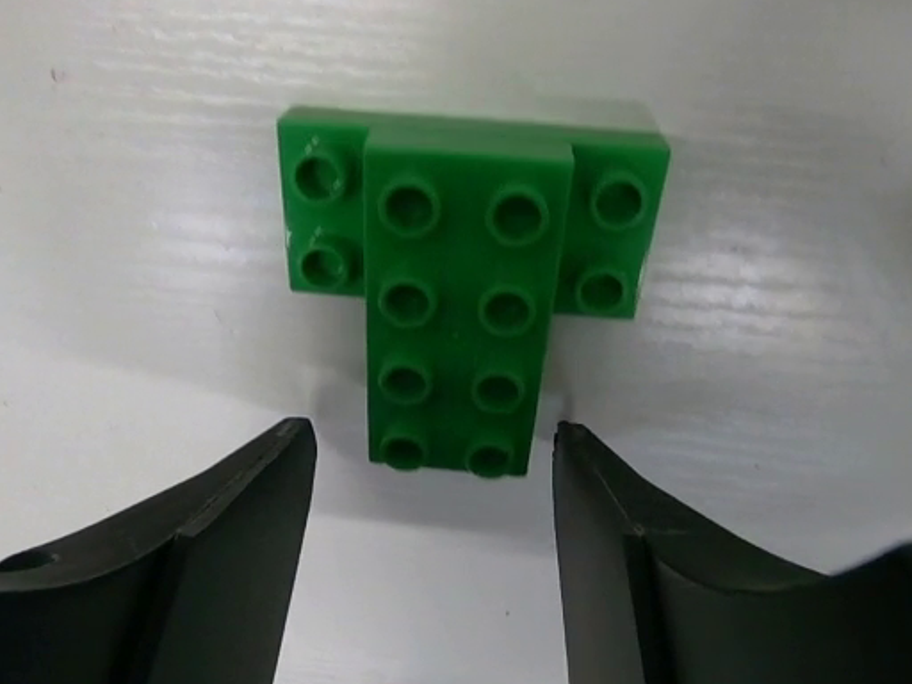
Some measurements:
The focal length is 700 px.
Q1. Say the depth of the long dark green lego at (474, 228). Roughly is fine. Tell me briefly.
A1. About 4 in from the camera.

